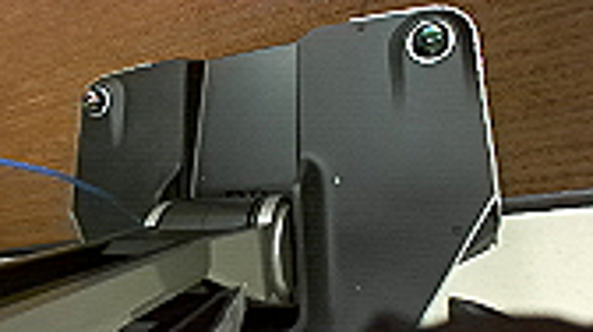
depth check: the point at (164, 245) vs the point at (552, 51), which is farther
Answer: the point at (552, 51)
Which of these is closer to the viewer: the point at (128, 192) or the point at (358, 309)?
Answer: the point at (358, 309)
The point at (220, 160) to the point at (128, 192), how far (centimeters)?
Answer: 15.7 centimeters
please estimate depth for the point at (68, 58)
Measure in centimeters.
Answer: 89.8 centimeters
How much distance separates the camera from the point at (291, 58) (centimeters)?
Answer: 49.9 centimeters
